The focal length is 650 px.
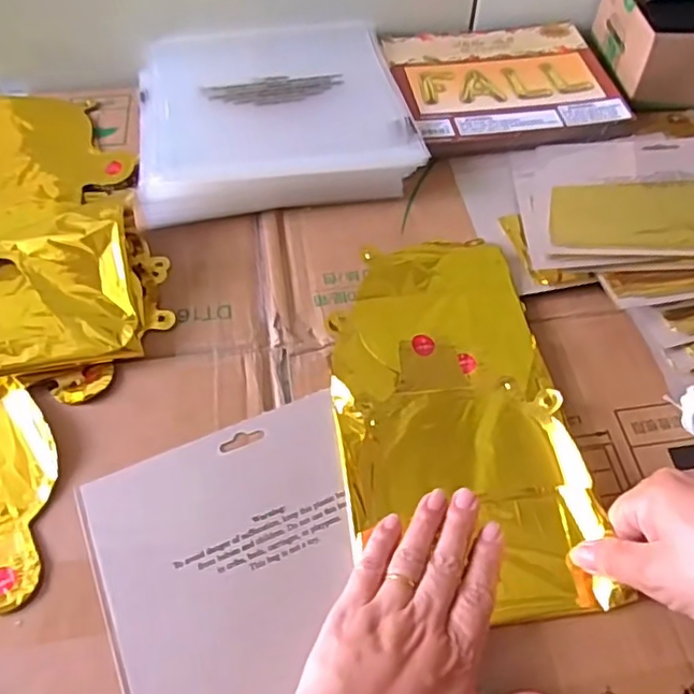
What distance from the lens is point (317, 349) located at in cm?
44.7

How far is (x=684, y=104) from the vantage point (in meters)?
0.604

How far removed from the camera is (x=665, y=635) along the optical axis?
1.126 ft

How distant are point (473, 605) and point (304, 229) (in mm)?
308

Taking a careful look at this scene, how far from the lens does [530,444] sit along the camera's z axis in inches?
15.72

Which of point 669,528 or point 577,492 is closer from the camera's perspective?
point 669,528

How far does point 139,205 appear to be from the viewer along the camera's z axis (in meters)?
0.514

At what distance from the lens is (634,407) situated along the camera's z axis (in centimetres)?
42.1

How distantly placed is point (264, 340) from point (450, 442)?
0.477 feet

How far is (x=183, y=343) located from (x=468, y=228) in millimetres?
237

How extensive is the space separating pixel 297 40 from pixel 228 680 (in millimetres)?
555

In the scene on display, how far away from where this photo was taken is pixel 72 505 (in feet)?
1.252

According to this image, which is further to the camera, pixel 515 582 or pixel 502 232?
pixel 502 232

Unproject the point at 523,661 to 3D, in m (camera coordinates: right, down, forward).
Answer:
(0.091, 0.163, 0.337)

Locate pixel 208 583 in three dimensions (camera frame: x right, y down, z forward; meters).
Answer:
(-0.075, 0.129, 0.355)

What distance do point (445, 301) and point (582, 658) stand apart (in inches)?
9.28

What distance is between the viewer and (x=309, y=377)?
435 mm

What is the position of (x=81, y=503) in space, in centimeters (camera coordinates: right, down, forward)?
(-15.6, 9.2, 38.2)

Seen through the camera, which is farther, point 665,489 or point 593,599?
point 593,599

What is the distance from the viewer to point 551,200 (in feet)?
1.663

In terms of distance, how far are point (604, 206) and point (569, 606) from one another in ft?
0.962

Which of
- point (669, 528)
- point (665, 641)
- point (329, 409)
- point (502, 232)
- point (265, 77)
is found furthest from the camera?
point (265, 77)

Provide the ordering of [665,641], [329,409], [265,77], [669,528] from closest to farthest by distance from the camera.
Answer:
[669,528] < [665,641] < [329,409] < [265,77]
